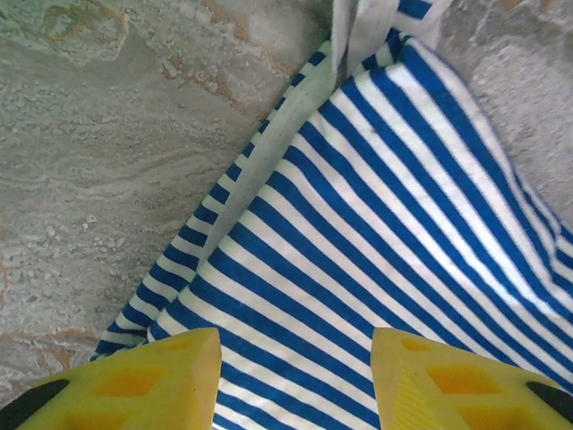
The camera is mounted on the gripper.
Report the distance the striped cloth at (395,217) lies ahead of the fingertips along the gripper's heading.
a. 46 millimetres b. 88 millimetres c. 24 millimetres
a
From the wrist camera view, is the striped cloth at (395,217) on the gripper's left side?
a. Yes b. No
b
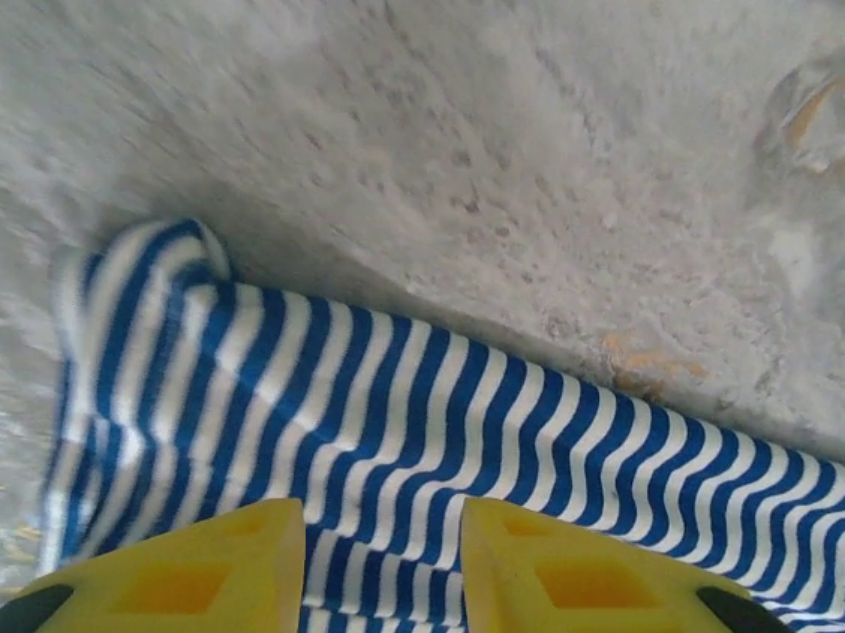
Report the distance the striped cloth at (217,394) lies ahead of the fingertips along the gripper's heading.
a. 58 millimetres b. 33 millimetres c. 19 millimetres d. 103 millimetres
b
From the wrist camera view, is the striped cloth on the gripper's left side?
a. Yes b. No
a
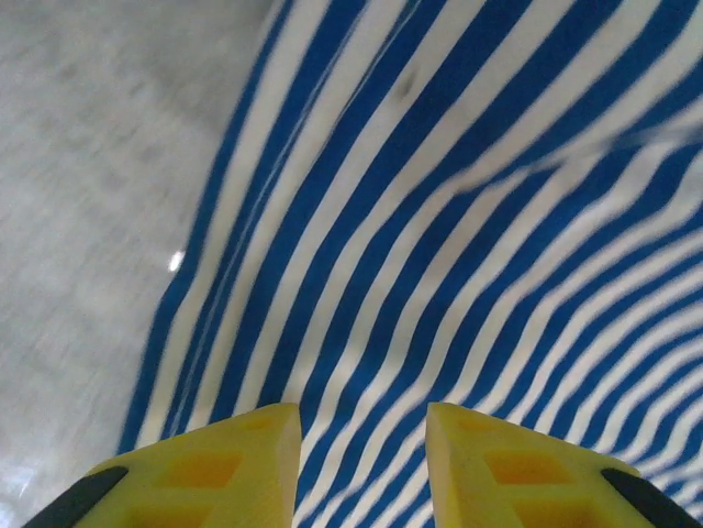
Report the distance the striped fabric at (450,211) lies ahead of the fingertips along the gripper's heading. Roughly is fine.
17 millimetres
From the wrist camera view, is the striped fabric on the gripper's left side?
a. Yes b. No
b
